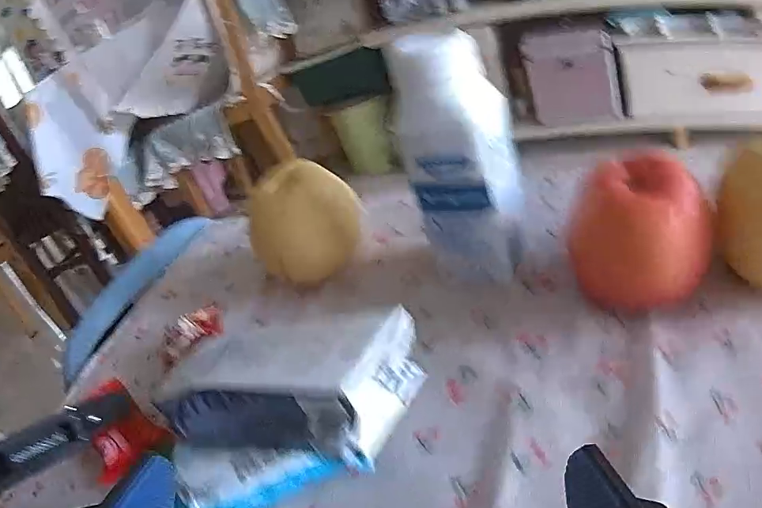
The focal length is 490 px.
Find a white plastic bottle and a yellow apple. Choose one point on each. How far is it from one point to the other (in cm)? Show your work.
White plastic bottle: at (450, 121), depth ≈ 20.4 cm
Yellow apple: at (306, 217), depth ≈ 28.9 cm
Gap across the image ≈ 8.0 cm
Depth gap = 28.9 - 20.4 = 8.5 cm
Distance = √(gap across the image² + depth gap²) = √(8.0² + 8.5²) = 11.7 cm
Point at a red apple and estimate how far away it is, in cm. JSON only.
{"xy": [639, 224], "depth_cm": 18.0}
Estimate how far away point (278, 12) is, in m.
1.177
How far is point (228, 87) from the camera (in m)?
1.215
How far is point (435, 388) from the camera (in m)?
0.229
